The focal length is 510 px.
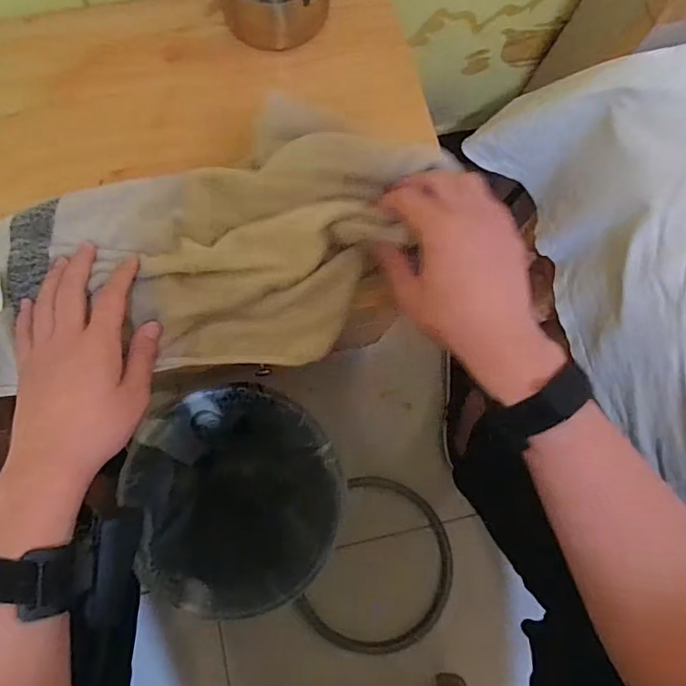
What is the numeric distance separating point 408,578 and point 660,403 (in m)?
0.465

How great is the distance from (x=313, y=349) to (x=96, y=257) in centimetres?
18.6

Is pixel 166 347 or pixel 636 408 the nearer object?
pixel 166 347

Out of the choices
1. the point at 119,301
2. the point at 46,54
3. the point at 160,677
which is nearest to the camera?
the point at 119,301

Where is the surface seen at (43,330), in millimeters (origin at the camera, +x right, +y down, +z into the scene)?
(-211, -9, 341)

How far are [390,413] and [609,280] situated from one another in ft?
1.435

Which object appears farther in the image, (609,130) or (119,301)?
(609,130)

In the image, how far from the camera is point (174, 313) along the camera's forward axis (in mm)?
363

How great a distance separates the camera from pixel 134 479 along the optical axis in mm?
561

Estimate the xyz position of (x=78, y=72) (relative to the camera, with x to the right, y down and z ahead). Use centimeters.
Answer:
(-23.8, -24.3, 42.8)

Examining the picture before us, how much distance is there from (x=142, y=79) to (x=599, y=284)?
0.501m

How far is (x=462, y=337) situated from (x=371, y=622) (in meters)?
0.633

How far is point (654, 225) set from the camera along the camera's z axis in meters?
0.489

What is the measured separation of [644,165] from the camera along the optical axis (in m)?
0.487

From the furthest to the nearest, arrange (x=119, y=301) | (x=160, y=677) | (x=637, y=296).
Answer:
(x=160, y=677) > (x=637, y=296) > (x=119, y=301)

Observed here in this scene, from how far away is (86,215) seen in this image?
0.386 m

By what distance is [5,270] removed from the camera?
1.208 feet

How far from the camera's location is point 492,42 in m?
0.651

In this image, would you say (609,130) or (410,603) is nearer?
(609,130)

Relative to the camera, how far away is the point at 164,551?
2.118 feet

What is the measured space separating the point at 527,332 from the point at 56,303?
0.321 metres

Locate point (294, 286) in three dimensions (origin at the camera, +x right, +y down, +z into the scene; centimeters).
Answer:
(-3.7, -4.3, 37.9)

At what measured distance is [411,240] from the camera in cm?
35.5
